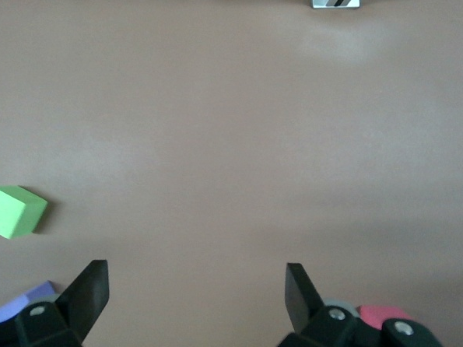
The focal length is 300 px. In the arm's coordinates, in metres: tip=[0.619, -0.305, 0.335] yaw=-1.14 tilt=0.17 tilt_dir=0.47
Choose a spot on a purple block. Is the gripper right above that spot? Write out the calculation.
Purple block: pixel (7, 311)
Going straight down, the gripper lands at: (212, 216)
Gap right in the picture ≈ -0.301 m
Gap up in the picture ≈ -0.127 m
Picture right, in the arm's axes = (cos(yaw), sin(yaw)) = (cos(-1.14), sin(-1.14)) = (0.418, -0.909)
Picture up, in the arm's axes = (-sin(yaw), cos(yaw)) = (0.909, 0.418)
Move = gap right * picture right + gap up * picture up = -0.301 * (0.418, -0.909) + (-0.127) * (0.909, 0.418) = (-0.241, 0.221) m
Goal = tip + move = (0.619, -0.305) + (-0.241, 0.221) = (0.378, -0.084) m
Length of the move = sqrt((-0.241)^2 + 0.221^2) = 0.327 m
Lined up (within 0.02 m)? 0.327 >= 0.02, so no
